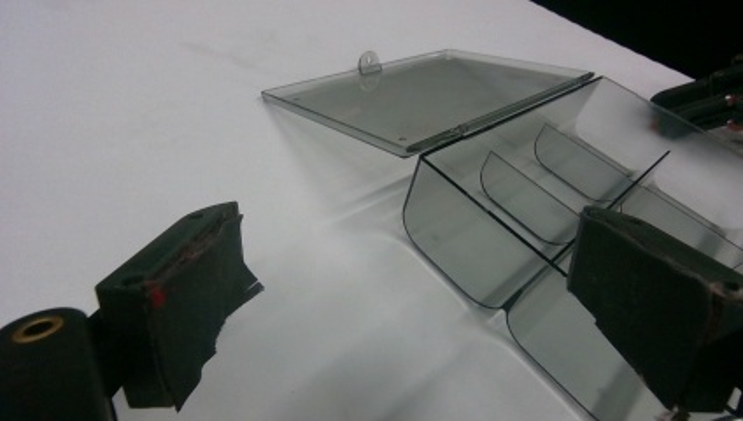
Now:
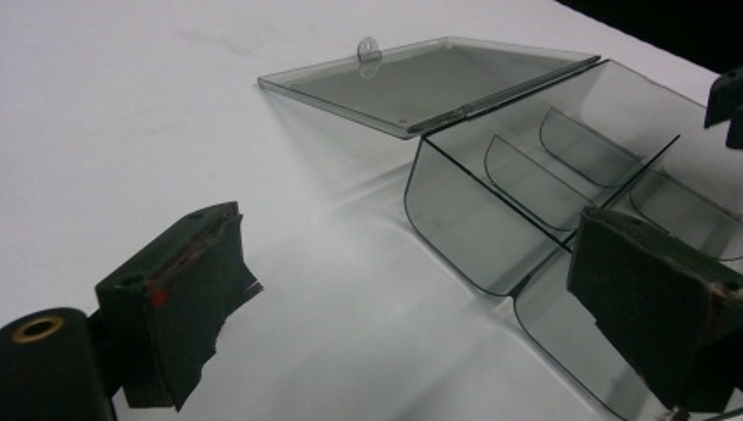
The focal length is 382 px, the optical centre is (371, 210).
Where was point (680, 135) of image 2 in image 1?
[670, 151]
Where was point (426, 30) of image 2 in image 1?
[426, 43]
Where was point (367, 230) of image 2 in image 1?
[366, 243]
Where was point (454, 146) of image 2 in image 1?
[452, 161]
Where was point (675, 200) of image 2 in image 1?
[664, 214]
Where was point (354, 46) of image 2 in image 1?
[356, 59]
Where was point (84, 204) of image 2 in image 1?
[96, 215]
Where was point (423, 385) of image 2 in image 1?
[418, 393]
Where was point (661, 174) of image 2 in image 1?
[651, 189]
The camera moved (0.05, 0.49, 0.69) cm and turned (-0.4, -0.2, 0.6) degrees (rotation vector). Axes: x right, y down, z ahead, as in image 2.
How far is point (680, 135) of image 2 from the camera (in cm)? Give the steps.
Match in image 1: (670, 151)
Lens distortion: small
Corrected for the turn = (670, 151) rotated by (0.4, 0.2, -0.6) degrees = (672, 145)
Shift in y = 145 - 135 = 10 px
Pixels from centre = 145 - 210 = -65 px
Depth = (focal length * move down - pixels from centre * move ahead) / shift = (382 * 0.49 - (-65) * 0.69) / 10 = (187.18 - (-44.85)) / 10 = 232.03 / 10 = 23.2 cm
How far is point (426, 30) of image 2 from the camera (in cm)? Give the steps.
Match in image 1: (426, 43)
Lens distortion: small
Corrected for the turn = (426, 43) rotated by (0.4, 0.2, -0.6) degrees = (426, 39)
Shift in y = 39 - 30 = 9 px, too small to triangulate
Depth ~ 34.0 cm
